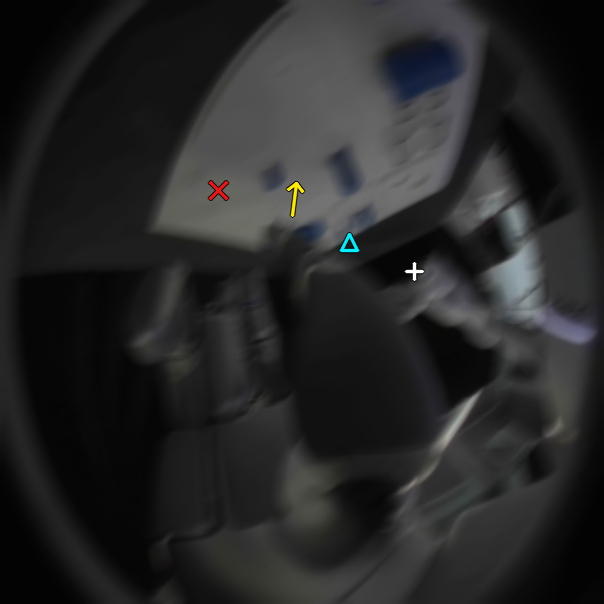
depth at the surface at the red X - 158 millimeters.
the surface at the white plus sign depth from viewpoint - 1068 millimeters.
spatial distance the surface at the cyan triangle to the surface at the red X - 358 millimeters.
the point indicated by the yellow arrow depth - 176 millimeters.
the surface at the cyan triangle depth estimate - 435 millimeters.
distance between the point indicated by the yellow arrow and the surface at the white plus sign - 1243 millimeters.
